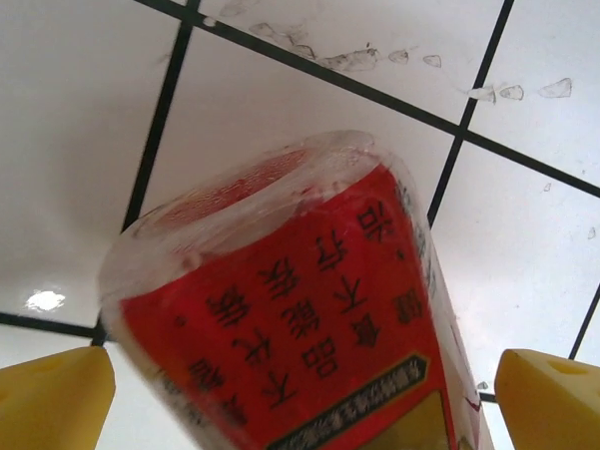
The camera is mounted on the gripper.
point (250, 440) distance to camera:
6.9 cm.
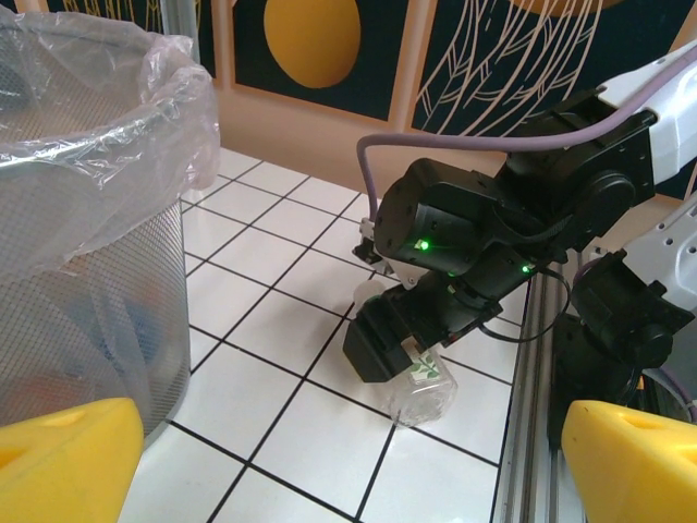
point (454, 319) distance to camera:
35.1 cm.
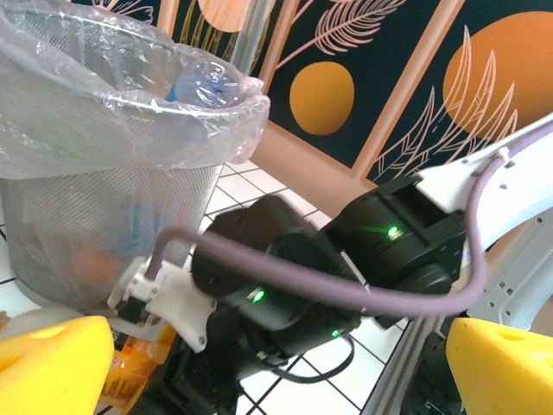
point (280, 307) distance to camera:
19.3 cm.
